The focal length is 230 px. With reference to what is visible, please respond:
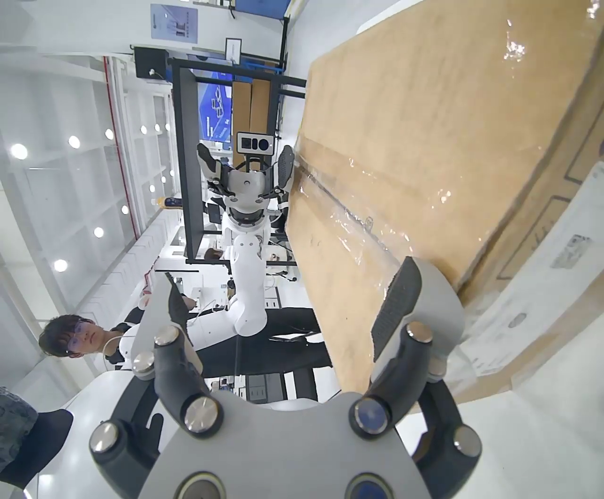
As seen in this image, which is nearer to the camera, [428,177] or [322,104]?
[428,177]

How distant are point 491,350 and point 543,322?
1.34 inches

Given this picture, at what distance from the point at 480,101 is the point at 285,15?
4.745 m

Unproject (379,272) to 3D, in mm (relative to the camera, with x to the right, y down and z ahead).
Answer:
(52, 15, 143)

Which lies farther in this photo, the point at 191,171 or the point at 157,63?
the point at 157,63

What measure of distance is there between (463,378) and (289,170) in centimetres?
26.8

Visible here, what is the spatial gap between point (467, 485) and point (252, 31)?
4934 mm

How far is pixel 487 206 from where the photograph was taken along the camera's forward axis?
0.078 m

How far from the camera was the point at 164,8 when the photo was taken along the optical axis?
3.037 meters

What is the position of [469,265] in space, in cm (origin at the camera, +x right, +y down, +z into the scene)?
(6.7, 0.6, 8.6)

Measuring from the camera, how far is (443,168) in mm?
96

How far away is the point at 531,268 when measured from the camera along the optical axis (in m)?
0.086

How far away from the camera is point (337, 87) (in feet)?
0.652

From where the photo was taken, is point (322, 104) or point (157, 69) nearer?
point (322, 104)

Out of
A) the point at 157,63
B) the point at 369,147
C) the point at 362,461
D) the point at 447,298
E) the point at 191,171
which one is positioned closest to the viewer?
the point at 362,461

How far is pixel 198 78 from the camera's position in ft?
3.140

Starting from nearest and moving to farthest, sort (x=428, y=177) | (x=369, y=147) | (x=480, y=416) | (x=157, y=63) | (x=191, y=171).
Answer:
1. (x=428, y=177)
2. (x=369, y=147)
3. (x=480, y=416)
4. (x=191, y=171)
5. (x=157, y=63)

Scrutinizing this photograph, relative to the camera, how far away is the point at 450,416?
69 mm

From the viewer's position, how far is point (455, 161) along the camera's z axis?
0.090 metres

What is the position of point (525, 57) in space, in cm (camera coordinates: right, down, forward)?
(7.1, -5.9, 6.1)

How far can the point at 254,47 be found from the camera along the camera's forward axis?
11.529 ft

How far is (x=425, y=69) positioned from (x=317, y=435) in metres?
0.149
